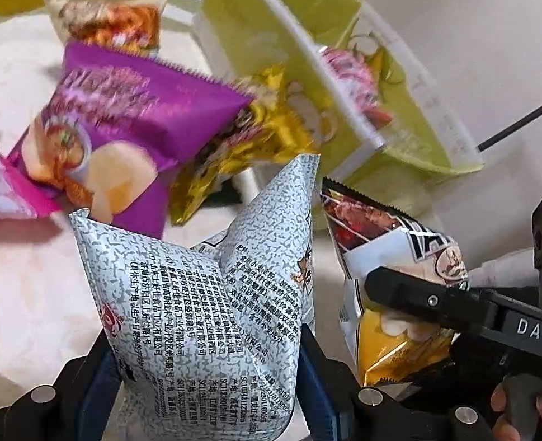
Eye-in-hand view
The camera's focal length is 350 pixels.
How far does the grey packet at <203, 303> lie from the point of view of this shot, in cm?
8.9
depth from camera for the purple bag at <131, 135>
Use cm.
16.7
What distance separates the surface at <493, 237> from the purple bag at <131, 135>, in cm?
98.0
Which one is closer to the lens, the surface at <493, 237> or the surface at <149, 289>, in this image?
surface at <149, 289>
Determine the distance from the surface at <276, 115> to the grey packet at <203, 303>. Use cm.
16.4
Which sits further from the lens, the surface at <93, 402> or the surface at <276, 115>?
surface at <276, 115>
